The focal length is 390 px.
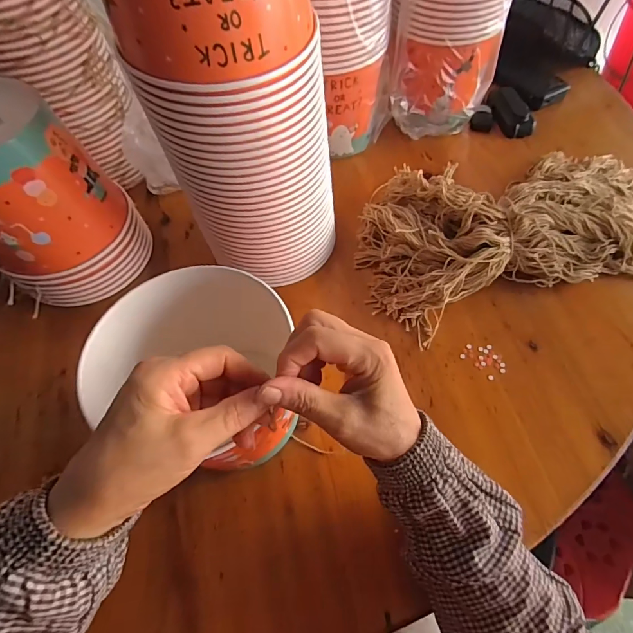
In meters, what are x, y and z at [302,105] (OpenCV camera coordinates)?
(-0.010, -0.201, 0.388)

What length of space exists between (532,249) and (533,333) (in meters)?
0.101

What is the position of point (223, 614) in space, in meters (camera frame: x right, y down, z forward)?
(-0.077, 0.255, 0.323)

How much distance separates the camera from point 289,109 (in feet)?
1.252

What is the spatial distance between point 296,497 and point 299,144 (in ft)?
1.159

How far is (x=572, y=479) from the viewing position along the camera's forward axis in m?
0.342

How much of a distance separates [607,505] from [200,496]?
618 millimetres

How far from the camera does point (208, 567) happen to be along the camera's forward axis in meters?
0.343

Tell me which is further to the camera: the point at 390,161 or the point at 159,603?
the point at 390,161

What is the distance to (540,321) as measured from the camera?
1.435ft

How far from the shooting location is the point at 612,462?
1.129 ft

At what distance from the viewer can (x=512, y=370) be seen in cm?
40.6

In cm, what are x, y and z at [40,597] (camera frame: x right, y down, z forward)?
(-13.1, 13.6, 19.3)

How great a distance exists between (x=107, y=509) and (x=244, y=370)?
0.098m

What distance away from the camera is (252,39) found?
28.7 centimetres

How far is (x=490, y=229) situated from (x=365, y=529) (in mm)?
354

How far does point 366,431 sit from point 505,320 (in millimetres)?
297

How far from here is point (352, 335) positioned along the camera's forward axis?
0.236 m

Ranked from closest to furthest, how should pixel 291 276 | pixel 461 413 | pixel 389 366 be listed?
1. pixel 389 366
2. pixel 461 413
3. pixel 291 276

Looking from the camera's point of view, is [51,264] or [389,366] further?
[51,264]

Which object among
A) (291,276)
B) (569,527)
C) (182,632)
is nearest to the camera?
(182,632)

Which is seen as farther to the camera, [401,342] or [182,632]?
[401,342]

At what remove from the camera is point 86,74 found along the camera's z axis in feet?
1.699
